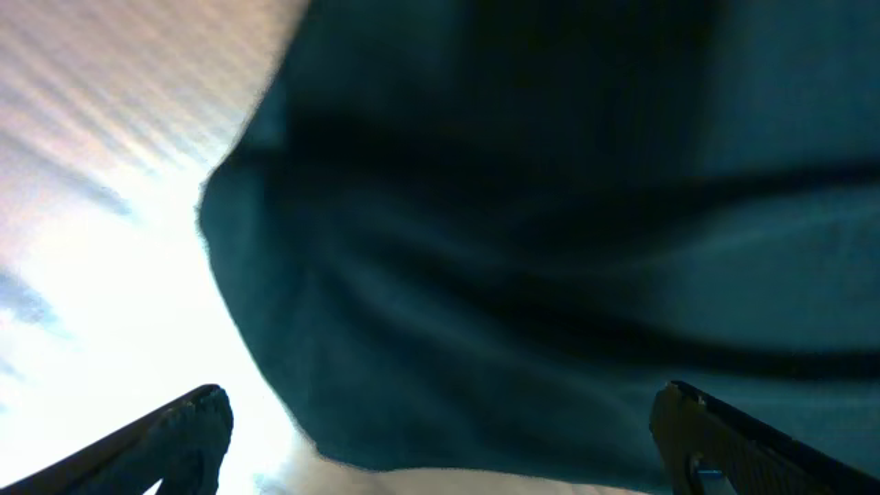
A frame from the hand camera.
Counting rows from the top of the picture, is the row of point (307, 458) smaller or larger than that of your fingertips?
The row number is larger for point (307, 458).
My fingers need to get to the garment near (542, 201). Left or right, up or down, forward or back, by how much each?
To land the fingertips on the garment, translate the gripper 4.1 cm to the right, 1.0 cm up and 10.0 cm forward.
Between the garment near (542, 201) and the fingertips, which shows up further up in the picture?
The garment near (542, 201) is further up in the picture.
